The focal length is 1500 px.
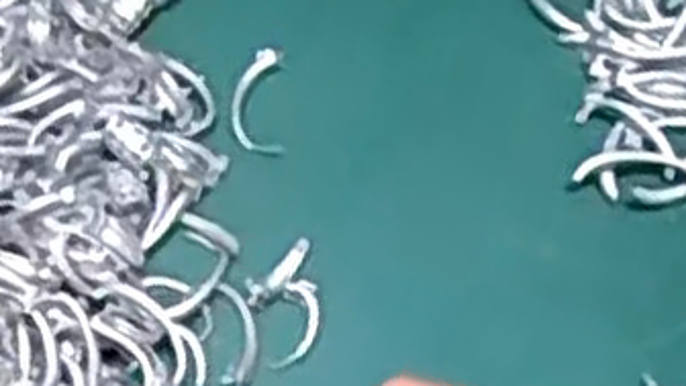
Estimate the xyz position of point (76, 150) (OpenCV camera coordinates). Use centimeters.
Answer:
(-6.5, -1.0, 36.4)

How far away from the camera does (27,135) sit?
37.5 centimetres

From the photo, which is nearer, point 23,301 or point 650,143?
point 23,301

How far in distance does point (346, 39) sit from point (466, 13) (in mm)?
34

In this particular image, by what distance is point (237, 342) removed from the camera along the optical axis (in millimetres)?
346

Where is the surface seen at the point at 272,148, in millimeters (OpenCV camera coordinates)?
(-18, -11, 380)

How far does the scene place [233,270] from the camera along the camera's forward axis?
35.8 cm

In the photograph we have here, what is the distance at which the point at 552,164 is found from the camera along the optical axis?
1.227ft

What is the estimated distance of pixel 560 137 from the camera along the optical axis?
37.8 centimetres

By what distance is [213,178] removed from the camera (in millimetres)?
373

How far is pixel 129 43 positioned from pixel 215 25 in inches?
0.95

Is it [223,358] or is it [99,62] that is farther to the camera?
[99,62]

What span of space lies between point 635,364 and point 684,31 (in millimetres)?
97

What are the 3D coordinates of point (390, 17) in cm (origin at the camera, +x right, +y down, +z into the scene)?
(1.3, -4.8, 41.2)

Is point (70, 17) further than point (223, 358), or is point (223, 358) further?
point (70, 17)

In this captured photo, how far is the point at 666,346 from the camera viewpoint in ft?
1.120

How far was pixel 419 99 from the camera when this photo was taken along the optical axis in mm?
395

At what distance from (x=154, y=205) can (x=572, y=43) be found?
118 millimetres

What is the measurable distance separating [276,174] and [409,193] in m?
0.033

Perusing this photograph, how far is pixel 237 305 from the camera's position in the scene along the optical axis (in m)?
0.351

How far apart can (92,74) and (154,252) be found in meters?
0.054
